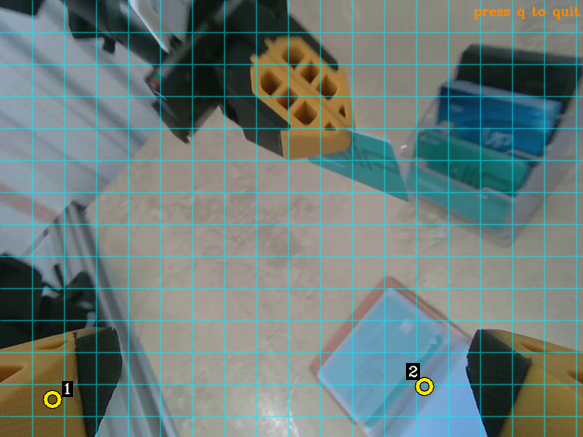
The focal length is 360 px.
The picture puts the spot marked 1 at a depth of 7.1 cm.
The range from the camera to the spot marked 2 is 25.3 cm.
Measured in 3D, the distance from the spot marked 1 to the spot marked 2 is 24.6 cm.
